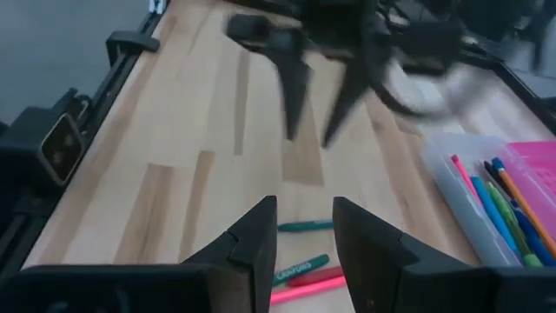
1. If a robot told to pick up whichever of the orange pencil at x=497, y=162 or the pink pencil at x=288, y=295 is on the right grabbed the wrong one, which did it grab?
The pink pencil
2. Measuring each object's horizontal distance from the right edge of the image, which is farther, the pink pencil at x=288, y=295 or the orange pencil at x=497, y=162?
The pink pencil
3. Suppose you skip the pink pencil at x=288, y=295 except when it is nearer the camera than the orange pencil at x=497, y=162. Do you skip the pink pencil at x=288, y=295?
No
